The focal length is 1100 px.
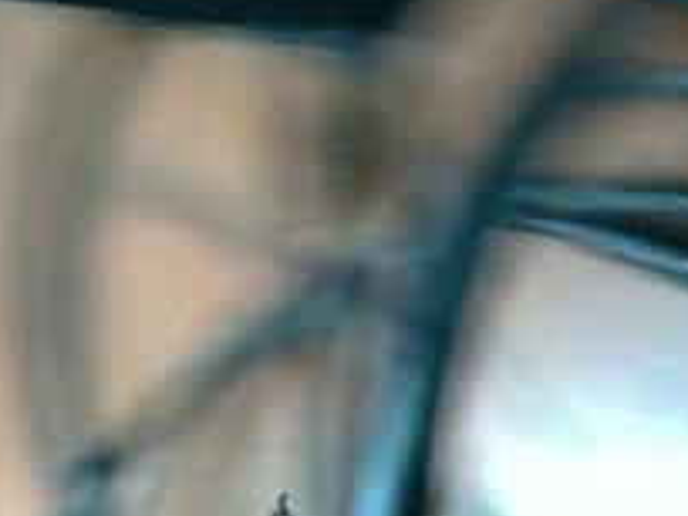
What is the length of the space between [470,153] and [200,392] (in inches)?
2.95

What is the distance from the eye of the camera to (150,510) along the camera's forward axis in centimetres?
22.2

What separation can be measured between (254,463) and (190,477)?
19mm

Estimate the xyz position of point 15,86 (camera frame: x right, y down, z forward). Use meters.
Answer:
(-0.085, -0.045, 0.283)

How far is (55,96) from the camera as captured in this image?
0.880 feet

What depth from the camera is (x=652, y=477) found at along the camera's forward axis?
0.153 m

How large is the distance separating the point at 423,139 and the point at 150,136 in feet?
0.252

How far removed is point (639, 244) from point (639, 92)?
0.075ft

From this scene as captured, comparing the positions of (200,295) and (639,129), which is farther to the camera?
(200,295)

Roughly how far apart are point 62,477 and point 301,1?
0.519 feet

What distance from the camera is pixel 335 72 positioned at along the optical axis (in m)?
0.206

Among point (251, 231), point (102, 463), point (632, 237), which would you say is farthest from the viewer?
point (102, 463)

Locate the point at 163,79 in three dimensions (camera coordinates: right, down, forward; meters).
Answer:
(-0.040, -0.040, 0.241)

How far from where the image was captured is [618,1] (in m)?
0.167

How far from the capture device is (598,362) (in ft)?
0.528

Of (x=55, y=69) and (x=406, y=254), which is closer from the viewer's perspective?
(x=406, y=254)

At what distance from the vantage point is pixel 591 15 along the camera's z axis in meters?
0.170

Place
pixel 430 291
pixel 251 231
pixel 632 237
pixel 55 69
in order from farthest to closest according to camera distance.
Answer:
pixel 55 69
pixel 251 231
pixel 430 291
pixel 632 237

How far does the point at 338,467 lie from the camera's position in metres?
0.191

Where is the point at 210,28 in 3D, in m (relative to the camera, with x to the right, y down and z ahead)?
(-0.014, -0.025, 0.117)

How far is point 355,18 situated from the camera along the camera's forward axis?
120 mm

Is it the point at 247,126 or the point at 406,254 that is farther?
the point at 247,126

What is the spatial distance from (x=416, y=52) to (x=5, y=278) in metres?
0.132
